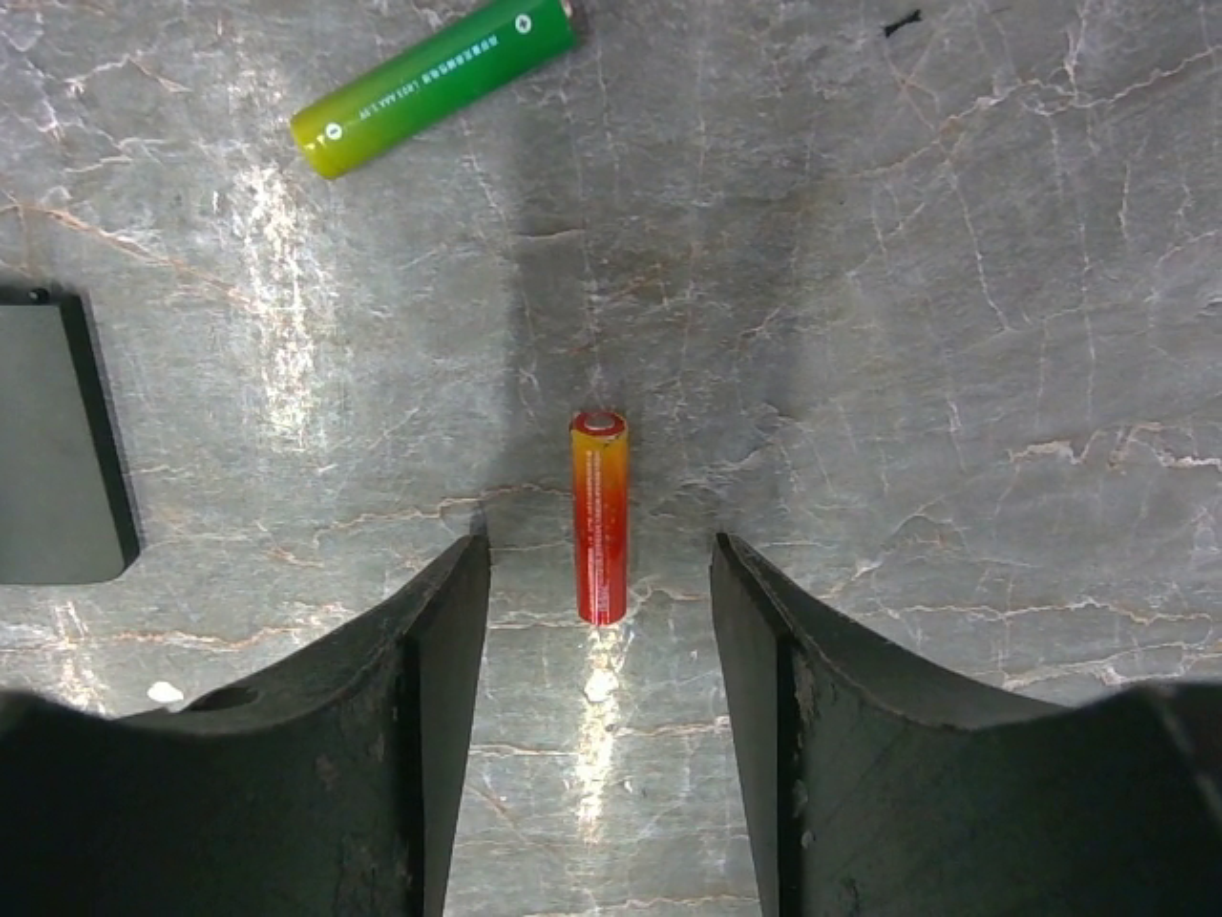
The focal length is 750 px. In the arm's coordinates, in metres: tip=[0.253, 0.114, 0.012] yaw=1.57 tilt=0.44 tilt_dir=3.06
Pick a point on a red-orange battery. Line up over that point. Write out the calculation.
Red-orange battery: pixel (602, 514)
Spot straight below the gripper: (596, 551)
Error right in the image ~ 0.001 m
Error up in the image ~ 0.011 m
Image right, in the arm's axes = (cos(yaw), sin(yaw)) = (cos(1.57), sin(1.57)) = (0.001, 1.000)
Image up, in the arm's axes = (-sin(yaw), cos(yaw)) = (-1.000, 0.001)
Move = error right * image right + error up * image up = 0.001 * (0.001, 1.000) + 0.011 * (-1.000, 0.001) = (-0.011, 0.001) m
Goal = tip + move = (0.253, 0.114) + (-0.011, 0.001) = (0.242, 0.115) m
Length of the move = sqrt((-0.011)**2 + 0.001**2) = 0.011 m
Lined up before the move (within 0.02 m)? 0.011 < 0.02, so yes
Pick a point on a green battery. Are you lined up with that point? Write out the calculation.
Green battery: pixel (432, 86)
Spot straight below the gripper: (596, 551)
Error right in the image ~ -0.023 m
Error up in the image ~ 0.084 m
Image right, in the arm's axes = (cos(yaw), sin(yaw)) = (cos(1.57), sin(1.57)) = (0.001, 1.000)
Image up, in the arm's axes = (-sin(yaw), cos(yaw)) = (-1.000, 0.001)
Move = error right * image right + error up * image up = -0.023 * (0.001, 1.000) + 0.084 * (-1.000, 0.001) = (-0.084, -0.023) m
Goal = tip + move = (0.253, 0.114) + (-0.084, -0.023) = (0.169, 0.091) m
Length of the move = sqrt((-0.084)**2 + (-0.023)**2) = 0.087 m
Lined up (within 0.02 m)? 0.087 >= 0.02, so no
